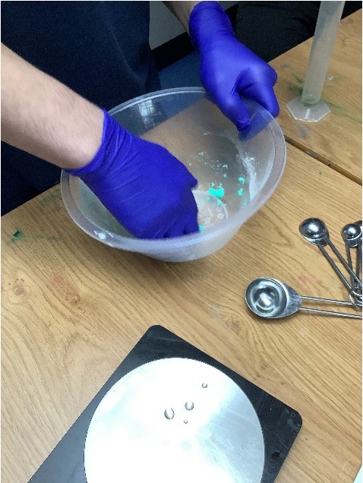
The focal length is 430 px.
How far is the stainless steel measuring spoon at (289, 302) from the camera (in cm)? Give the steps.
Edge pixels: (245, 302), (361, 303)
Real size across the view ≈ 13.9 cm
Size in the image = √((361 − 245)² + (303 − 302)²) = 116 px
Depth = focal length × real size ÷ size in the image = 430 × 13.9 ÷ 116 = 51.5 cm
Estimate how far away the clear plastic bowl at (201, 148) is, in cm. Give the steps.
Edge pixels: (61, 173), (283, 173)
Real size across the view ≈ 33.7 cm
Size in the image = 283 − 61 = 222 px
Depth = focal length × real size ÷ size in the image = 430 × 33.7 ÷ 222 = 65.3 cm
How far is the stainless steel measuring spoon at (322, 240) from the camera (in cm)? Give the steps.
Edge pixels: (302, 221), (361, 290)
Real size across the view ≈ 12.1 cm
Size in the image = √((361 − 302)² + (290 − 221)²) = 91 px
Depth = focal length × real size ÷ size in the image = 430 × 12.1 ÷ 91 = 57.2 cm
